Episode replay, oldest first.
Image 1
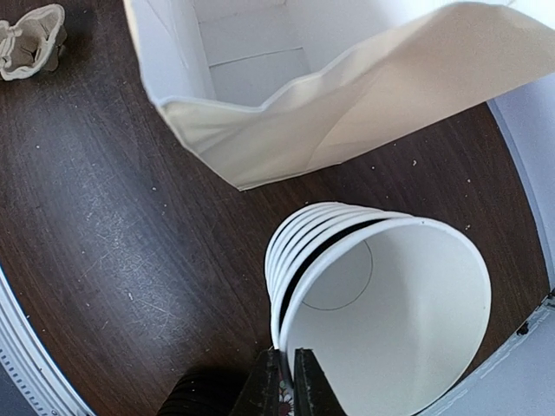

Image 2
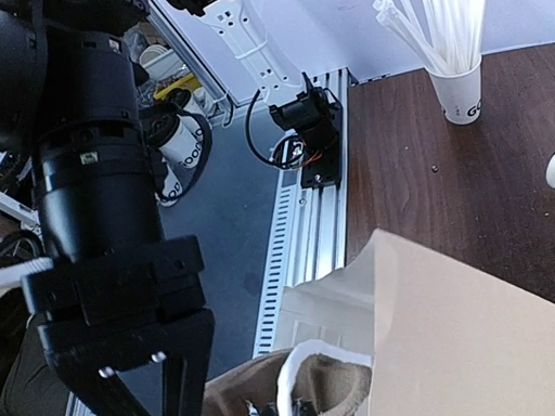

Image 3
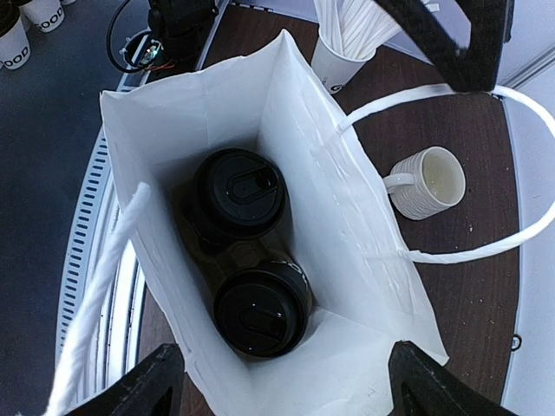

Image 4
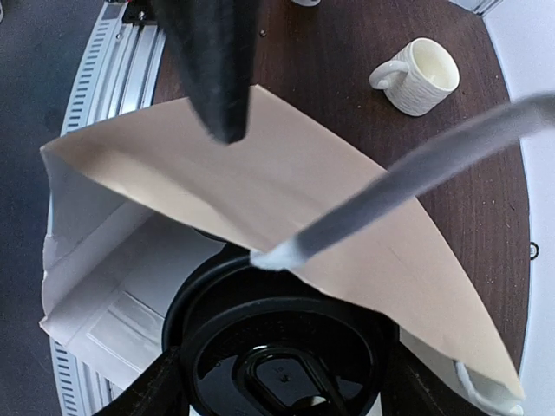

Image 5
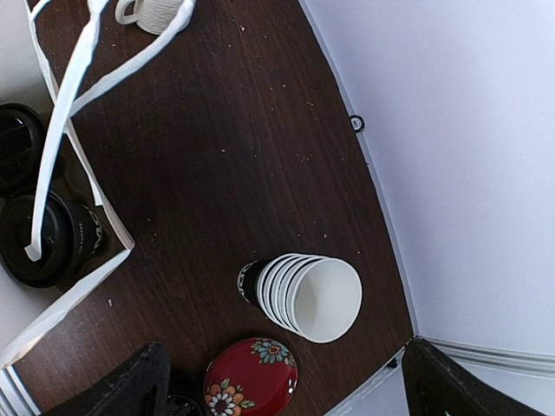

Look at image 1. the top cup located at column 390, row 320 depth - 14 centimetres
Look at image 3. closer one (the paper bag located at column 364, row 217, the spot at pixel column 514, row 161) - the paper bag located at column 364, row 217
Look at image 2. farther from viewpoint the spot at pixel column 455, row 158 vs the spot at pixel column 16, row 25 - the spot at pixel column 455, row 158
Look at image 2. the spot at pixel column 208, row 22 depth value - 41 centimetres
